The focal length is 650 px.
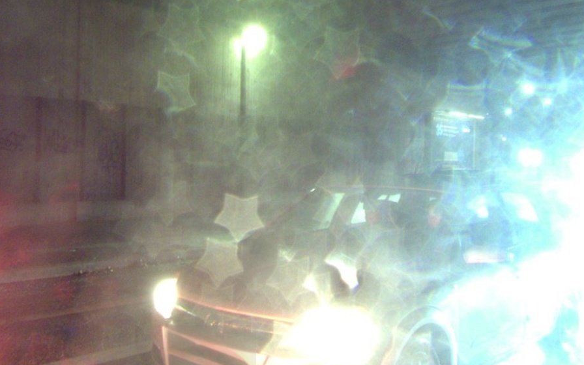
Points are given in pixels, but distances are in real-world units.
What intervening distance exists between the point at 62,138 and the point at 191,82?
384cm

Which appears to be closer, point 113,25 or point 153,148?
point 113,25

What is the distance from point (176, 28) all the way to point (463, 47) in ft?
37.6

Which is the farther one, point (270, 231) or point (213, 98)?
point (213, 98)

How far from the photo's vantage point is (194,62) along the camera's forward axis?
15.3 metres

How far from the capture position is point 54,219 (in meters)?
12.3

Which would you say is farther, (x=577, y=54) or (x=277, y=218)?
(x=577, y=54)

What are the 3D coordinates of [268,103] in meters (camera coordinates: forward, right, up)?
(17.57, -0.64, 2.03)

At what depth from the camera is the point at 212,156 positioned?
1586cm

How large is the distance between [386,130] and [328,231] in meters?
17.1

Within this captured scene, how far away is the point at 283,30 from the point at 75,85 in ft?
26.8

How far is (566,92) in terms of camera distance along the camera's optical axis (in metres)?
83.7

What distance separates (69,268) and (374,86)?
15.1 meters

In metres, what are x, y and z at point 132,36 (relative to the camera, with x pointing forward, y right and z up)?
(13.69, -3.46, 3.07)

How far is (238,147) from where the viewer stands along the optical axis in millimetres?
16641

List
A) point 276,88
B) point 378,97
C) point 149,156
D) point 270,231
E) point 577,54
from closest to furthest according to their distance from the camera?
point 270,231 < point 149,156 < point 276,88 < point 378,97 < point 577,54

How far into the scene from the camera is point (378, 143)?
22.1 m

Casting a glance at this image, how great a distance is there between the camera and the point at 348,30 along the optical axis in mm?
19563

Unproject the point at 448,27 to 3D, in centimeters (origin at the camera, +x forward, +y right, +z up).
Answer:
(1946, 431, 423)

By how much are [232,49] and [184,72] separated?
1821 mm

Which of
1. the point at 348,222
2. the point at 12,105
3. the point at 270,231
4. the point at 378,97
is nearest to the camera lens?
the point at 270,231

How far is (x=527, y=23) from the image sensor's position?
18989mm

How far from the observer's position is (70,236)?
34.6 feet
